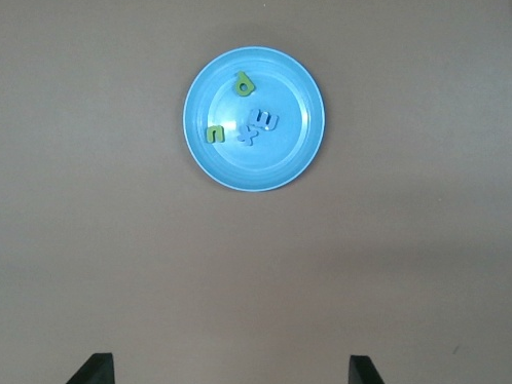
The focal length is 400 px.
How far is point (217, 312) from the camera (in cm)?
64.3
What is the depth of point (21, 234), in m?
0.632
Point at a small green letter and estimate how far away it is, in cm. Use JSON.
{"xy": [245, 86], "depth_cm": 57.1}
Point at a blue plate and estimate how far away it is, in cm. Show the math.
Location: (254, 107)
Edge pixels: (254, 46), (254, 191)
Size in the image = 191 - 46 = 145 px
Real size ~ 20.1 cm
Depth = focal length * real size / size in the image = 400 * 20.1 / 145 = 55.4 cm
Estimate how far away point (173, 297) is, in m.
0.641
